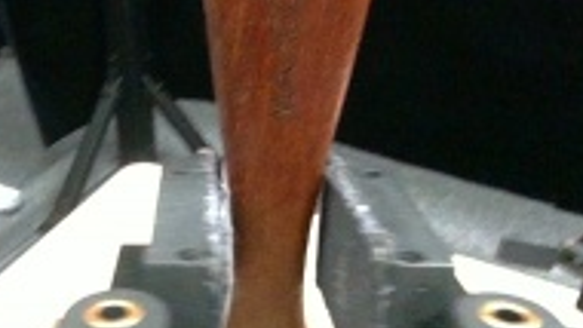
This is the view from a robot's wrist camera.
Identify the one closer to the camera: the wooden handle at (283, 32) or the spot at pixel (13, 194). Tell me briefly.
The wooden handle at (283, 32).
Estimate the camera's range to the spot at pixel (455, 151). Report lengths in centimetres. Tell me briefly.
Roughly 156 cm.
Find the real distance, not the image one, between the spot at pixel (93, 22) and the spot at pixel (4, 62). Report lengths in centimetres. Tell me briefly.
Somewhere around 107 cm.
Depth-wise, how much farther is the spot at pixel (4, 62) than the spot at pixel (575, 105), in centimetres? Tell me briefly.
Roughly 116 cm.
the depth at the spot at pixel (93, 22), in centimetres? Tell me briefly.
I'd say 169 cm.
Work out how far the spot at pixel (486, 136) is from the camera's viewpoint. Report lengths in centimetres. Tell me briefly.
About 151 cm.
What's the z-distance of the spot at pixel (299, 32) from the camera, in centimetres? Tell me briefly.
8 cm, roughly.
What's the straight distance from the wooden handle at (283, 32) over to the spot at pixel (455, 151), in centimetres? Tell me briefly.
Close to 152 cm.
